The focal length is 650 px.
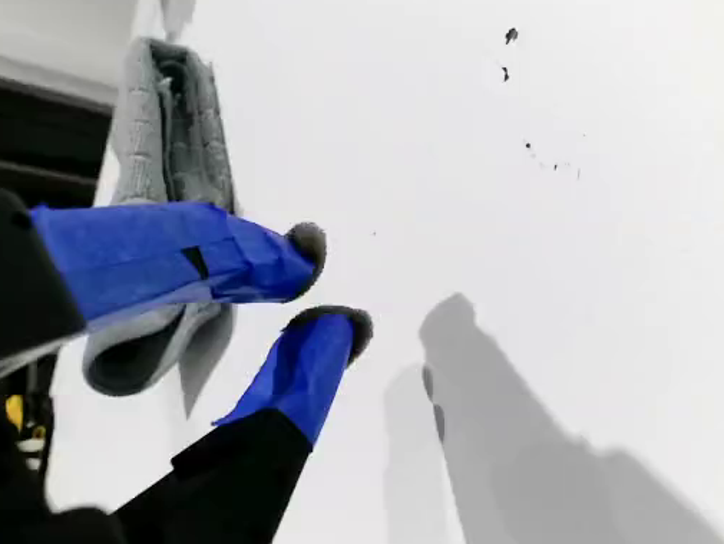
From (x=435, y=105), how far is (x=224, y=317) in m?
0.17

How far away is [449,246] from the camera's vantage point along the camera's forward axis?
0.506 ft

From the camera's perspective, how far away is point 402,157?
0.586 feet

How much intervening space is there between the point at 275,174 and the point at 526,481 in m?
0.17

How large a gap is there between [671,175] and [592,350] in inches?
1.30

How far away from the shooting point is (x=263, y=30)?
11.97 inches

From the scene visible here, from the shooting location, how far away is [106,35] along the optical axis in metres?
1.37

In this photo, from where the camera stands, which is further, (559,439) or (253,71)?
(253,71)

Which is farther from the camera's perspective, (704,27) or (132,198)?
(132,198)

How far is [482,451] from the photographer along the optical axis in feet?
0.45

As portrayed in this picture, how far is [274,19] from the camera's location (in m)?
0.29

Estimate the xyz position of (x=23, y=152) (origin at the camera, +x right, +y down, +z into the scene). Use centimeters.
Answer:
(-106.5, -37.7, 210.7)

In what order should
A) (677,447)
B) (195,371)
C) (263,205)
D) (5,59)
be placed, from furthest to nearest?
1. (5,59)
2. (195,371)
3. (263,205)
4. (677,447)

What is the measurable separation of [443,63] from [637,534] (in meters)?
0.12

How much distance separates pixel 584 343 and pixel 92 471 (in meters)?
0.49

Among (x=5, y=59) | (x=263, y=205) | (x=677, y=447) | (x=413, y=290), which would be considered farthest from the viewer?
(x=5, y=59)

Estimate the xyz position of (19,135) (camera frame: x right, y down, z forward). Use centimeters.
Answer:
(-105.2, -42.0, 205.5)

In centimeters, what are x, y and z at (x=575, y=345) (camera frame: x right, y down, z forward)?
(3.9, 1.3, 11.8)

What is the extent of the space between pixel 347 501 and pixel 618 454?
9.3 centimetres

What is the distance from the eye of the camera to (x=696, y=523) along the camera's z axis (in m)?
0.10

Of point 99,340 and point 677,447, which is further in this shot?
point 99,340

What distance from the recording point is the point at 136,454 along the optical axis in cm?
40.2

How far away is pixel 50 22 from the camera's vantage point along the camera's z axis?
1.31 metres
